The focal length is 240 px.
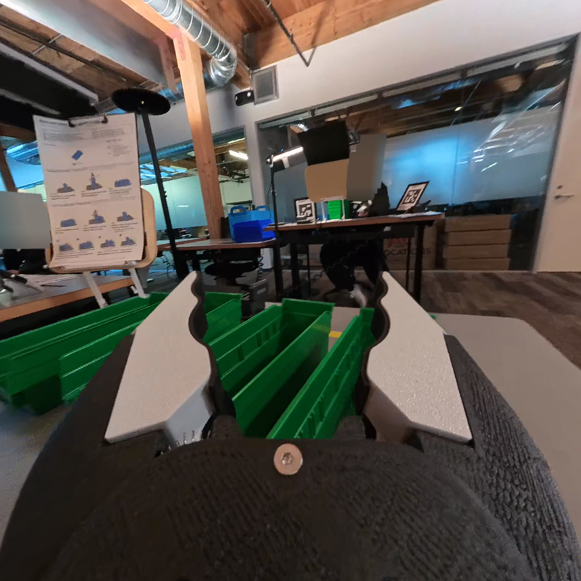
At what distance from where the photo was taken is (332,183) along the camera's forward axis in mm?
1605

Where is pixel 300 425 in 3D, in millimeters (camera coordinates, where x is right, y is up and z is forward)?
(8, -115, 209)

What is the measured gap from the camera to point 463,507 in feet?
0.143

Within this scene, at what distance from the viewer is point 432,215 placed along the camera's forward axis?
1449mm

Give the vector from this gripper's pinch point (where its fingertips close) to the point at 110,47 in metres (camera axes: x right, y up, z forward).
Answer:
(-1.495, 2.002, 1.872)

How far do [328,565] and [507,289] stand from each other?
3484 mm

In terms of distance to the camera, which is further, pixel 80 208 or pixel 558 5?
pixel 558 5

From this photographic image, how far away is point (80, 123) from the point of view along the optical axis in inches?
28.28

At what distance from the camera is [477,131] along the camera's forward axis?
2966 mm

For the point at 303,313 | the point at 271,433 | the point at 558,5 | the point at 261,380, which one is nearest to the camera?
the point at 271,433

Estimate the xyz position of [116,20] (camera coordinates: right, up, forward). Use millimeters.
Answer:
(-1570, 2434, 2197)

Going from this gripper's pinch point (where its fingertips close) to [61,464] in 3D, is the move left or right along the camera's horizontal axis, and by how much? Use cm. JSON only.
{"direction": "left", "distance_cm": 4.9}

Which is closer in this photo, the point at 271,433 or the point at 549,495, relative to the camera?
the point at 549,495

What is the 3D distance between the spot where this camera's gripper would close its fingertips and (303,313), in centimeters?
30.3

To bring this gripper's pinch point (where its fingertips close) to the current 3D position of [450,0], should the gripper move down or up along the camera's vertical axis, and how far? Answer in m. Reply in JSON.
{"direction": "up", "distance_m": 3.161}

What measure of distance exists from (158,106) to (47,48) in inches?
122.32

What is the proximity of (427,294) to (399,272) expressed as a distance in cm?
97.5

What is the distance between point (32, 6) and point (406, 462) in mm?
3018

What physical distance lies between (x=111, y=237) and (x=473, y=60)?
13.443 ft

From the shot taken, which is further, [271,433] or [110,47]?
[110,47]

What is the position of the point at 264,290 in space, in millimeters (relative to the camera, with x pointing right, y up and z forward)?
(-72, 1, 682)

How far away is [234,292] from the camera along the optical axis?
0.751m

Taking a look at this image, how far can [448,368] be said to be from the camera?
0.074 m

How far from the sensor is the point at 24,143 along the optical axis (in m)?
4.782

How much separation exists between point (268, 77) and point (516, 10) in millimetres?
2855

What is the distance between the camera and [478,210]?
319.0 cm

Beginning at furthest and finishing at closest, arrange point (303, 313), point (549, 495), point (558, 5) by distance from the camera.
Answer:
point (558, 5) → point (303, 313) → point (549, 495)
